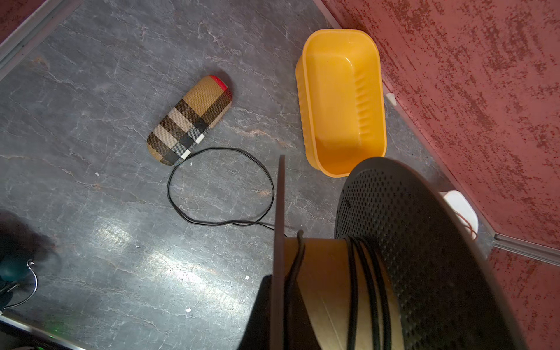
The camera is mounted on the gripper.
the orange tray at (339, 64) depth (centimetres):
42.1
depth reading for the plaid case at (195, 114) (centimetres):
31.5
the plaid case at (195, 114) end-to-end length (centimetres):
15.6
